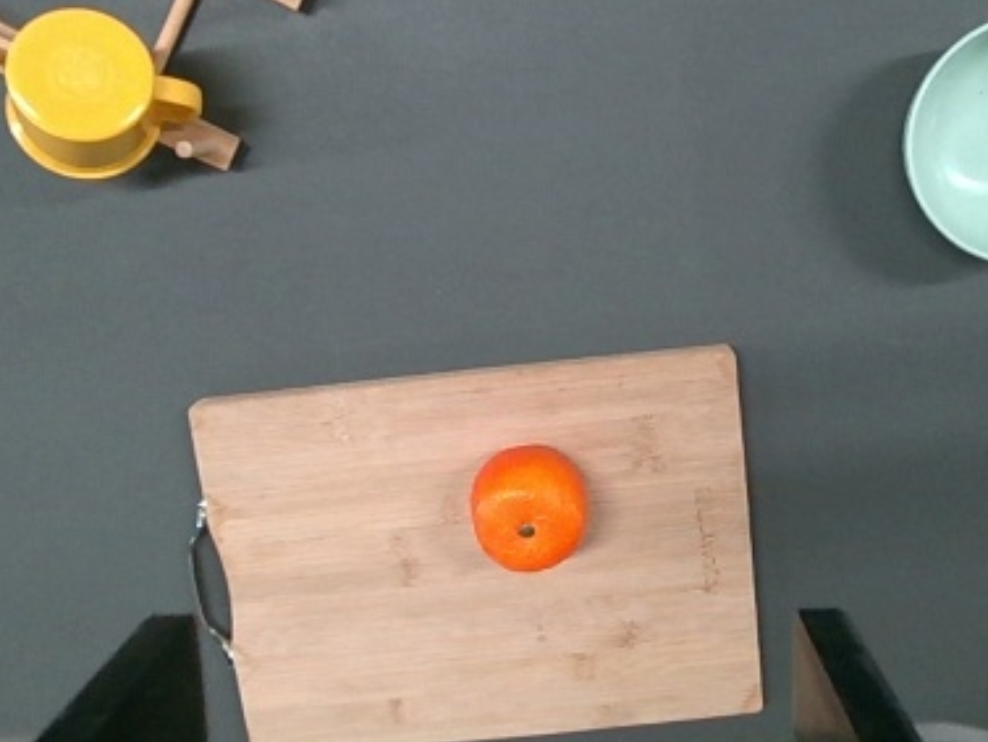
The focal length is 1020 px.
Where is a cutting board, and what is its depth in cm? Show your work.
Pixel: (362, 612)
Edges: (229, 580), (748, 528)
Size in the image = sqrt((748 - 229)^2 + (580 - 528)^2) = 522 px
Physical size: about 32.6 cm
Distance from the camera = focal length * physical size / size in the image = 1020 * 32.6 / 522 = 63.7 cm
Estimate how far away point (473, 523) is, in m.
0.584
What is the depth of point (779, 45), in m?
0.590
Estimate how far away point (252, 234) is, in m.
0.611
